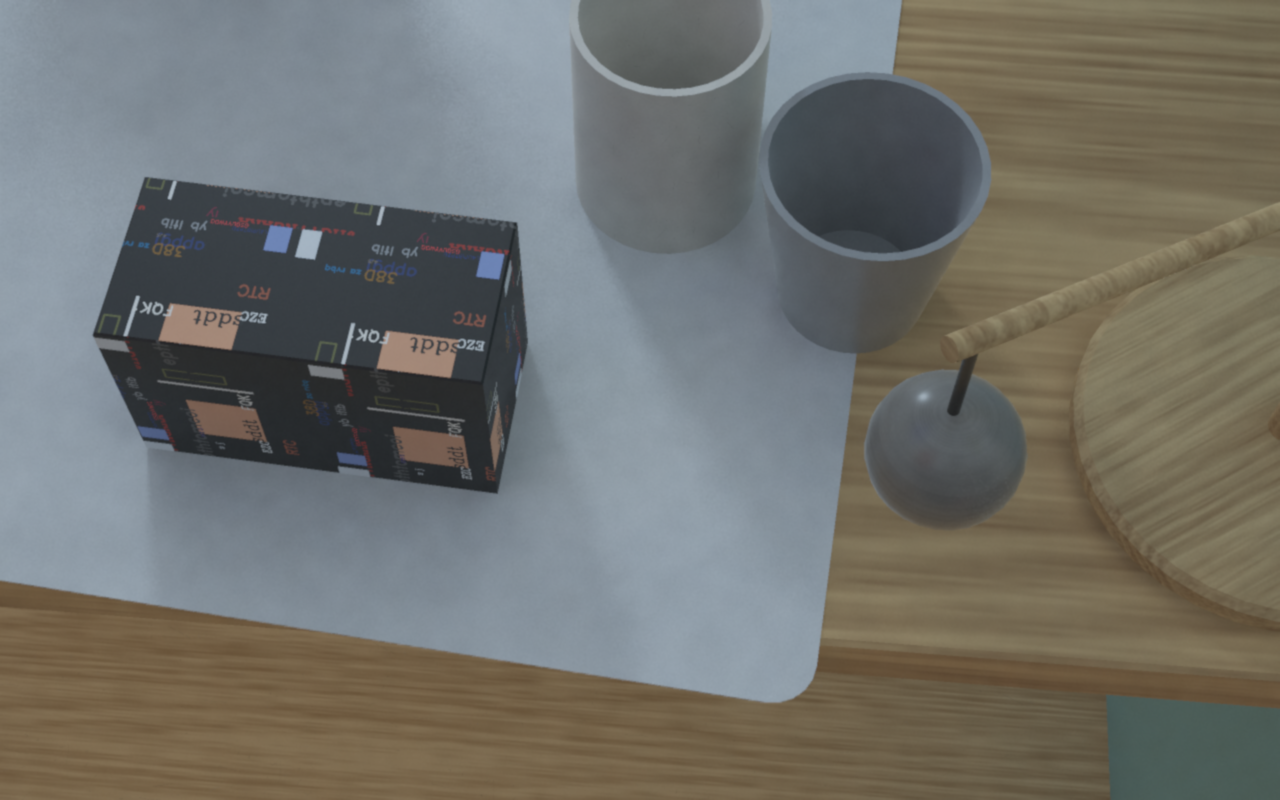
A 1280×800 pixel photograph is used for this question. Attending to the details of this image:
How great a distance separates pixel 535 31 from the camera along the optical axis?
772 mm

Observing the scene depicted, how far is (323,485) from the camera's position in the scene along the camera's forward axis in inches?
26.42

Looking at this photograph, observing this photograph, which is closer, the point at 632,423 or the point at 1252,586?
the point at 1252,586

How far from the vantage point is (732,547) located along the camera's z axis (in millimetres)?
660

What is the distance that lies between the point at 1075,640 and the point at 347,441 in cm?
25.9

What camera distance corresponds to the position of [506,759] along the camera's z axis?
1474 millimetres

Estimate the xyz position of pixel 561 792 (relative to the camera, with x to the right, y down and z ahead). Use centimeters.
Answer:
(-6.1, 30.4, 146.2)

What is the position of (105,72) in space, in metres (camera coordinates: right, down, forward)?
(-0.216, -0.132, 0.761)

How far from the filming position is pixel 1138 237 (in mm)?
726

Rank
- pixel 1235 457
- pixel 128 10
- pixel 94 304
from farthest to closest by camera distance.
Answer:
pixel 128 10, pixel 94 304, pixel 1235 457

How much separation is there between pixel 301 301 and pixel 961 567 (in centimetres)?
24.4

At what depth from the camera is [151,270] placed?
2.034 ft

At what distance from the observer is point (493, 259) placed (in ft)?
2.043

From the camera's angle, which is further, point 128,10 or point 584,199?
point 128,10

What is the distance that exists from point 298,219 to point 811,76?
0.777 ft

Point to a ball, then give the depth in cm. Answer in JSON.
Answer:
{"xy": [945, 451], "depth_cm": 48.1}

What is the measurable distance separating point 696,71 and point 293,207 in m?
0.178

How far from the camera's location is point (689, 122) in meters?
0.649
